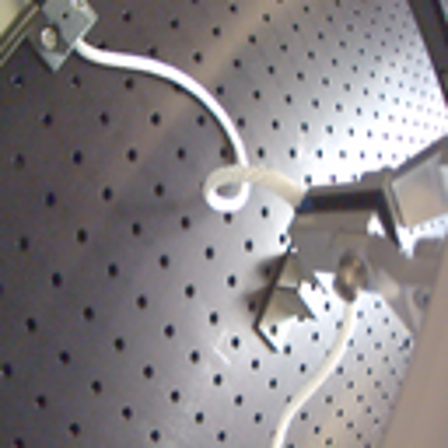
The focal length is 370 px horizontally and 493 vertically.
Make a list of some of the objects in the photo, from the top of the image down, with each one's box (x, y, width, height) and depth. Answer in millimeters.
- metal bracket: [28, 0, 70, 70], 187 mm
- white cable: [74, 38, 174, 172], 206 mm

